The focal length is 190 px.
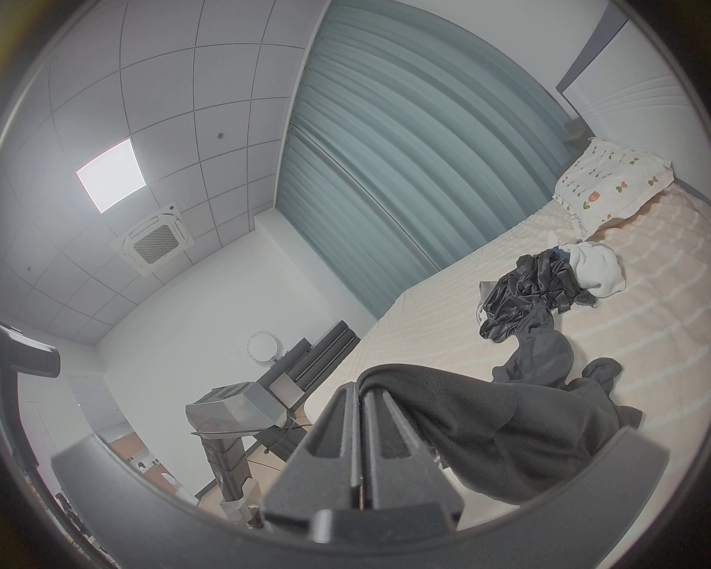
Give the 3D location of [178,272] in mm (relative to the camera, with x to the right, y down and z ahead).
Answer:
(-2967, -198, 2515)

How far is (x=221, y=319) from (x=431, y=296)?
10.028 ft

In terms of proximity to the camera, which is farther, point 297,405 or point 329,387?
point 297,405

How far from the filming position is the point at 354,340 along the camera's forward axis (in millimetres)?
3055

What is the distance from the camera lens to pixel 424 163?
141.3 cm

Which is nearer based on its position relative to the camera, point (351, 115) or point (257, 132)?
point (351, 115)

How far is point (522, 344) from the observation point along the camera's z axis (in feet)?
1.223

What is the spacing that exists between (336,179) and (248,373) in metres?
3.009

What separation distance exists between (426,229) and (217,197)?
2.687m

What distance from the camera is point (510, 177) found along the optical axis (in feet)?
3.436

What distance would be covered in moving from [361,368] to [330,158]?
2174mm

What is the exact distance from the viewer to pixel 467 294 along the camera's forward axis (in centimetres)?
86.3

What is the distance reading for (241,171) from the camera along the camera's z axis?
6.939 ft

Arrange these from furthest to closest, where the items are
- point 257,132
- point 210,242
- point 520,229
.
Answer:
point 210,242
point 257,132
point 520,229

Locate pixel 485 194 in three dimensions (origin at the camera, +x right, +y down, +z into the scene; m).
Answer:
(1.029, -0.712, 1.247)

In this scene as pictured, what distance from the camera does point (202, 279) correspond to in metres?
2.743

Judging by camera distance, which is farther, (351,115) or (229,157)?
(229,157)

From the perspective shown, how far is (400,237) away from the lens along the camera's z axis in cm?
203.8

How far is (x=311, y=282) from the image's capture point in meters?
3.132

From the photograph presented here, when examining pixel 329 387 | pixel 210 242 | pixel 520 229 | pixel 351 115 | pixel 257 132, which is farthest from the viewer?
pixel 210 242

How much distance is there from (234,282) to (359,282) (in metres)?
2.123

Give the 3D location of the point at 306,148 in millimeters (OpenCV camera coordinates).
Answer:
(-614, -1718, 2080)

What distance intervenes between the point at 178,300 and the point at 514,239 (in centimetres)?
415.5
